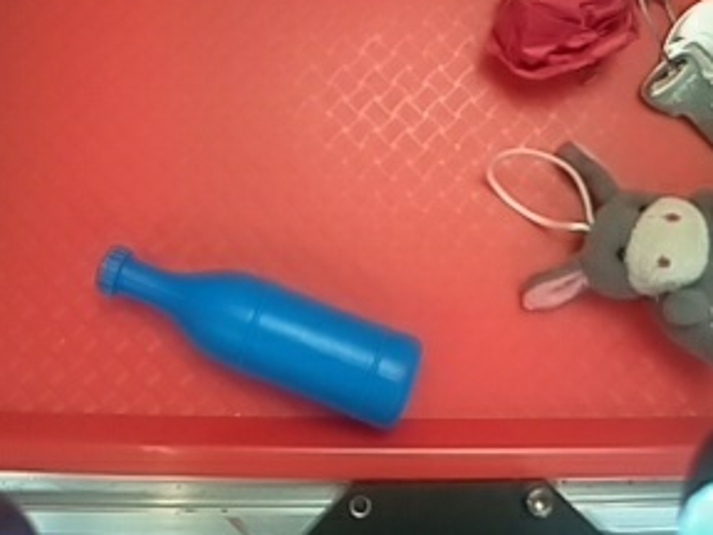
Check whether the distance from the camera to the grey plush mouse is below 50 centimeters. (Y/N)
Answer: Y
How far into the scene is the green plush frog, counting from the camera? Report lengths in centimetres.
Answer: not visible
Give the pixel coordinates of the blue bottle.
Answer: (271, 338)
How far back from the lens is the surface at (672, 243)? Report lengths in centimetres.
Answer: 25.6 centimeters
